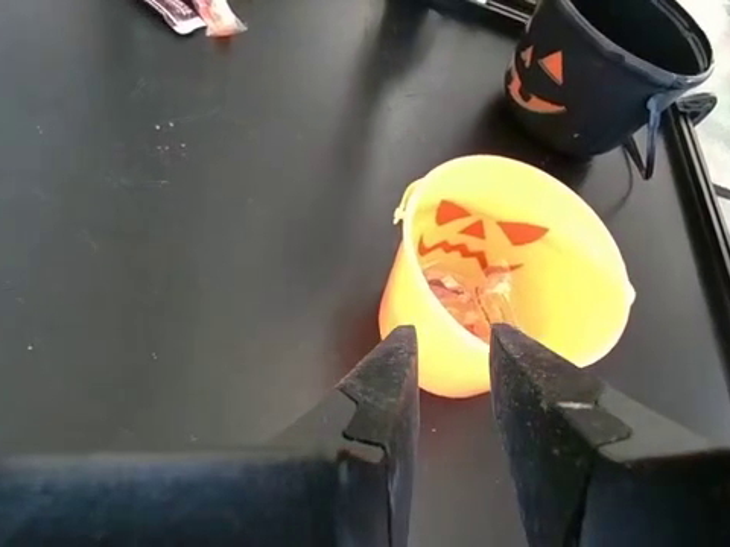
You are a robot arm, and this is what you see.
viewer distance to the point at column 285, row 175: 40.8 cm.
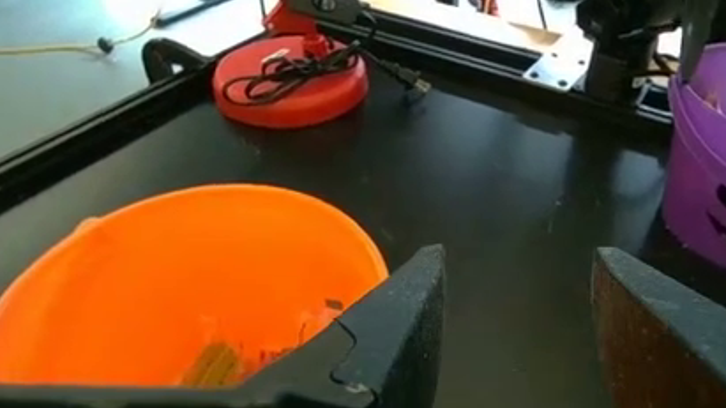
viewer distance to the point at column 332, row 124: 53.7 cm.
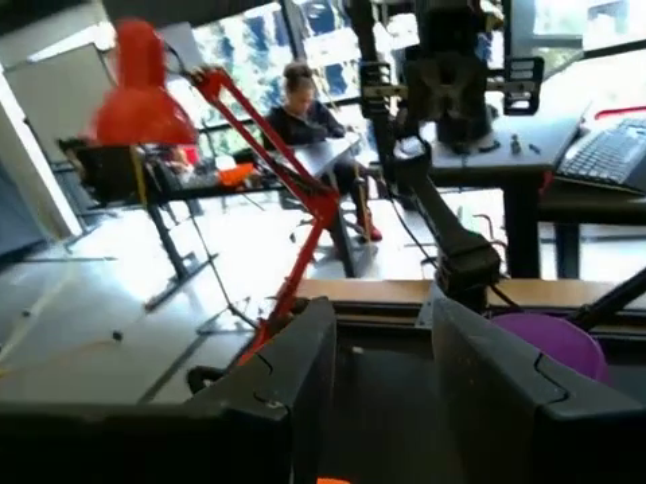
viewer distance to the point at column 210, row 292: 296.5 cm.
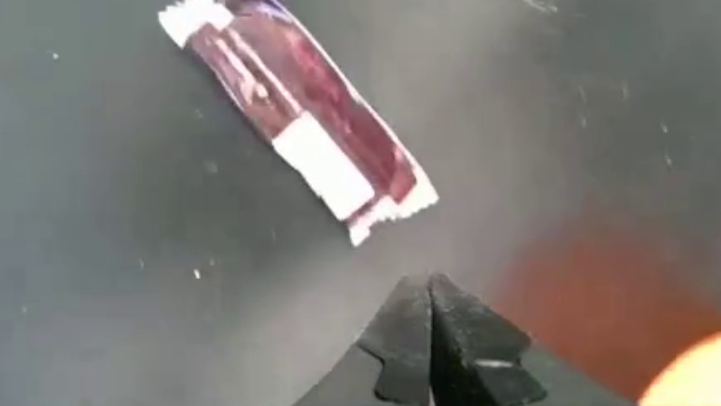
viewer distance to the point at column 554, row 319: 19.4 cm.
